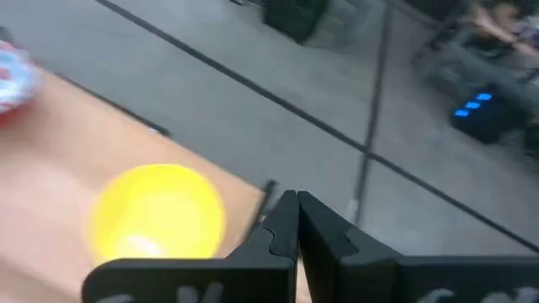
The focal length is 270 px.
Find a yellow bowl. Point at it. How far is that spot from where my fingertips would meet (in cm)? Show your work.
Where the fingertips would meet: pixel (296, 199), depth ~ 10.9 cm
Yellow bowl: pixel (158, 211), depth ~ 29.6 cm
Forward = object depth - fingertip depth = 29.6 - 10.9 = 18.7 cm
Right of the fingertips ~ -13.1 cm
Down from the fingertips ~ 4.5 cm
Distance = sqrt(forward**2 + right**2 + down**2) = sqrt(18.7**2 + (-13.1)**2 + 4.5**2) = 23.3 cm
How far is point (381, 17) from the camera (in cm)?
375.0
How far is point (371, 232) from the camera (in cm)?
168.6
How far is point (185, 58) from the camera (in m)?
2.023
